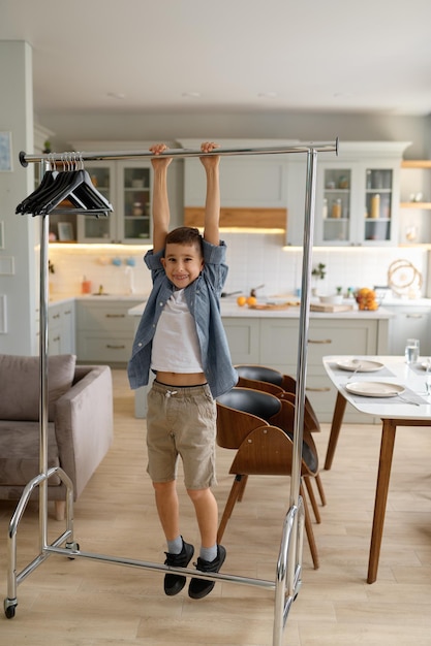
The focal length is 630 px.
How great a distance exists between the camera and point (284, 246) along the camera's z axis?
696 cm

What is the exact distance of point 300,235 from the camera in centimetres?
675

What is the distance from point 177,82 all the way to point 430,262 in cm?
338

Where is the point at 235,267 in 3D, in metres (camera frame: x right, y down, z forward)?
(0.22, -0.63, 7.17)

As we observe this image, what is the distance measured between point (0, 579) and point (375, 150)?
565 centimetres

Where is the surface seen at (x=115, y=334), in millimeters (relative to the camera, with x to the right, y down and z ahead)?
(-1090, 129, 6824)

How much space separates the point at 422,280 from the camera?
706 cm

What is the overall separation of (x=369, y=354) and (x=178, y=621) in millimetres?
2976

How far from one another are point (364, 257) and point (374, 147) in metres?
1.21

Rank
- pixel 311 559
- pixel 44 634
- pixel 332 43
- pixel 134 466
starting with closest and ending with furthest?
pixel 44 634
pixel 311 559
pixel 134 466
pixel 332 43

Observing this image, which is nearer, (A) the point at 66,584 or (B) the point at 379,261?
(A) the point at 66,584

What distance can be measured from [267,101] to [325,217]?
4.42 ft

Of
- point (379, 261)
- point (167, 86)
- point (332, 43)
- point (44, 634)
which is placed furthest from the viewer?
point (379, 261)

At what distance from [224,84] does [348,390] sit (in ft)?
12.6

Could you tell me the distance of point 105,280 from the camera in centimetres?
732

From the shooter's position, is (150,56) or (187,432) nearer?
(187,432)

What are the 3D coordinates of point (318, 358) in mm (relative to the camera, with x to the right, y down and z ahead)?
(794, 274, 4820)

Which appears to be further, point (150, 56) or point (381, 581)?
point (150, 56)

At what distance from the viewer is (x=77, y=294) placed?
7.32m

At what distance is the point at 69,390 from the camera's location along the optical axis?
3205 mm

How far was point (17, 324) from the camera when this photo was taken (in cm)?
469

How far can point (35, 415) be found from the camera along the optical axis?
338 centimetres

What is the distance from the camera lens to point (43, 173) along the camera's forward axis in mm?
2281
